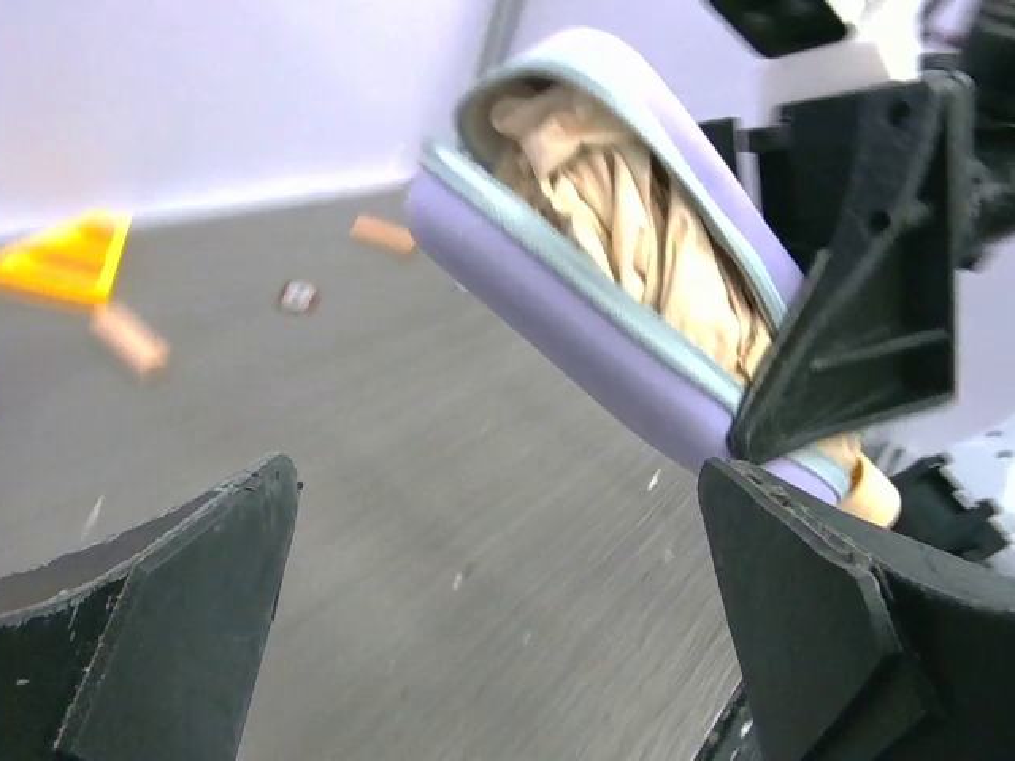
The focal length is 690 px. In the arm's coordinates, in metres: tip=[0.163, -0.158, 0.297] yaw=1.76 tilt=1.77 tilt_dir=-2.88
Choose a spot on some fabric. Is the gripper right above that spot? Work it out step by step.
Fabric: pixel (578, 165)
Spot straight below the gripper: below the picture
Offset right in the picture ≈ 0.003 m
Offset up in the picture ≈ 0.062 m
Picture right, in the arm's axes = (cos(yaw), sin(yaw)) = (cos(1.76), sin(1.76)) = (-0.188, 0.982)
Picture up, in the arm's axes = (-sin(yaw), cos(yaw)) = (-0.982, -0.188)
Move = offset right × picture right + offset up × picture up = 0.003 × (-0.188, 0.982) + 0.062 × (-0.982, -0.188) = (-0.061, -0.009) m
New position = tip + move = (0.163, -0.158) + (-0.061, -0.009) = (0.102, -0.167) m
Distance to move = √((-0.061)² + (-0.009)²) = 0.062 m
Lined up (within 0.02 m)? 0.062 ≥ 0.02, so no
